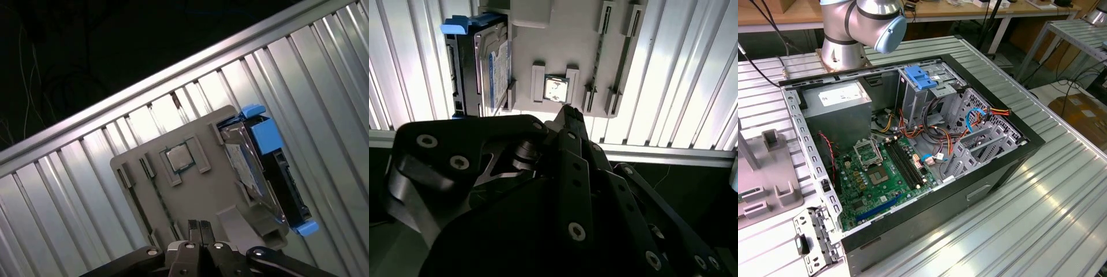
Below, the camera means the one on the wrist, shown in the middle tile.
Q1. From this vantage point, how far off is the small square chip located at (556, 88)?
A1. Maybe 32.9 centimeters.

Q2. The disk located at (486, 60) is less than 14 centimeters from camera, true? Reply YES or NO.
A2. NO

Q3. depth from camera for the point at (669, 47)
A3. Estimated at 31.5 centimeters.

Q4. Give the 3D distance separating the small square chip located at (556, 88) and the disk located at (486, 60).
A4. Around 14.8 centimeters.

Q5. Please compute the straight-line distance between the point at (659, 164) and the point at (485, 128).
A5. About 41.4 centimeters apart.

